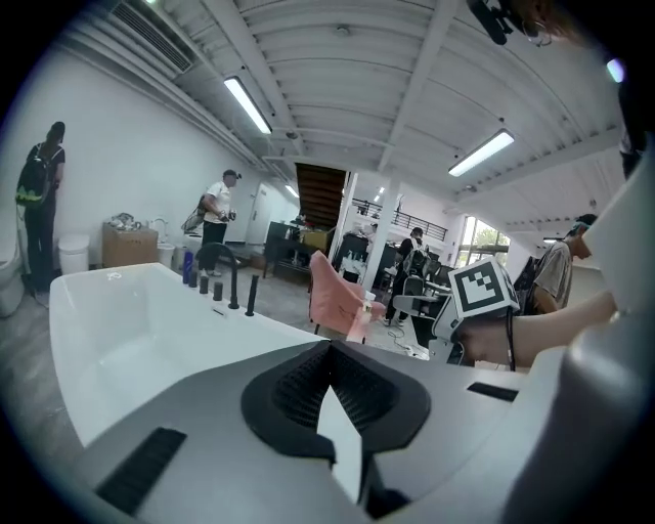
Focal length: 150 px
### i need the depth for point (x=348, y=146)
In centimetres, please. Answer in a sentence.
The distance from the camera to point (x=348, y=146) comes out to 265 centimetres.

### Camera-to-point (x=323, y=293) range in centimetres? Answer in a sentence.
The distance from the camera to point (x=323, y=293) comes out to 128 centimetres.

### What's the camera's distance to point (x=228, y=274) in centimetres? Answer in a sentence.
Seen from the camera, point (x=228, y=274) lies at a depth of 254 centimetres.

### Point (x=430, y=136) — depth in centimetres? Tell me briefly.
Point (x=430, y=136) has a depth from the camera of 164 centimetres.

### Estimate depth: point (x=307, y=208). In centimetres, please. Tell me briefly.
Point (x=307, y=208) appears at a camera distance of 453 centimetres.

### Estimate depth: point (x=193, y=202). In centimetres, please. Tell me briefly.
The distance from the camera to point (x=193, y=202) is 243 centimetres.

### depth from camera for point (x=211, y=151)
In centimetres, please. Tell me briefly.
The distance from the camera to point (x=211, y=151) is 235 centimetres.

